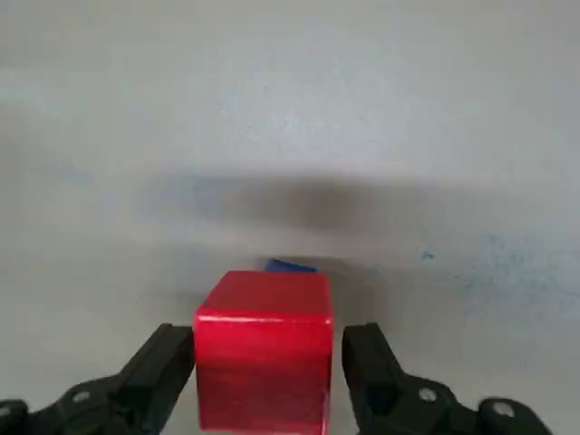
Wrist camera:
Let me know whether the red wooden cube at pixel 265,349 is farther from the camera than 0.26m.
A: No
B: Yes
A: No
How far from the spot at pixel 381,80 is the red wooden cube at pixel 265,349?
A: 0.163m
B: 0.329m
A: 0.163m
Compared to the spot at pixel 247,400, how much farther from the lens is the spot at pixel 481,177?
A: 0.021m
B: 0.084m
C: 0.011m
D: 0.042m
B: 0.084m
